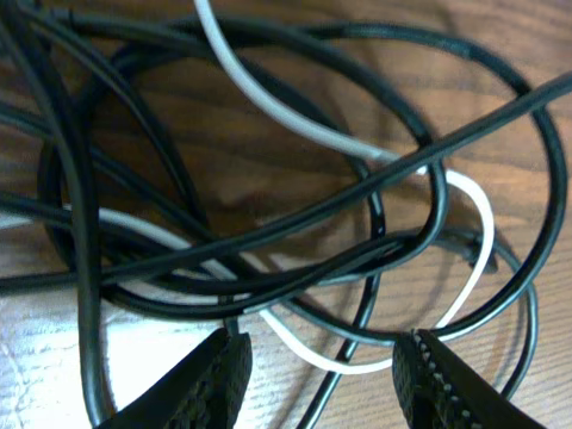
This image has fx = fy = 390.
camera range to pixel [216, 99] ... 11.3 cm
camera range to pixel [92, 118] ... 10.5 cm
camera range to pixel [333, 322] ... 12.8 cm
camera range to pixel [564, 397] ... 19.4 cm
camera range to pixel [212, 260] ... 11.0 cm
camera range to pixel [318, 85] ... 12.1 cm
